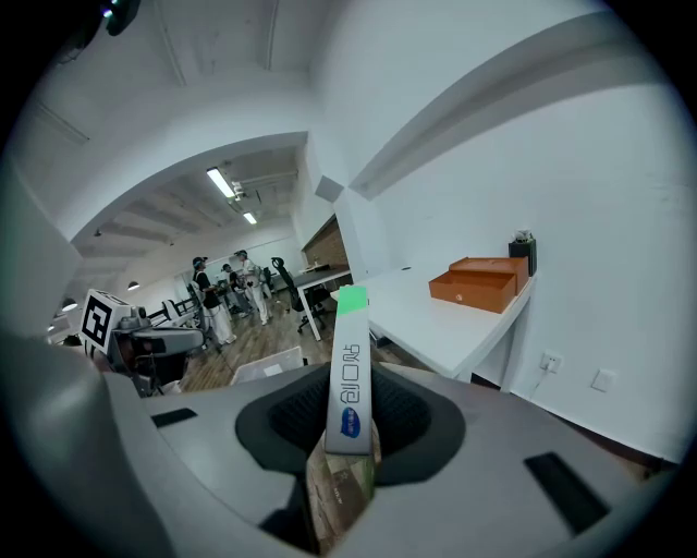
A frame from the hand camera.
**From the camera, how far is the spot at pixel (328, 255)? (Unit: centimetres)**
356.9 centimetres.

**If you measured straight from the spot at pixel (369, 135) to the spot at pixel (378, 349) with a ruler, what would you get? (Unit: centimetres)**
188.6 centimetres.

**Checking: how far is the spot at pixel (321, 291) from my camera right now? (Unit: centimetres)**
280.5 centimetres.

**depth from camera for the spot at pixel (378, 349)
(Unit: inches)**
65.7 inches.

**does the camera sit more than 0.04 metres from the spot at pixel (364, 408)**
Yes.

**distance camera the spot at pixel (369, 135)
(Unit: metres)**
0.900 metres.

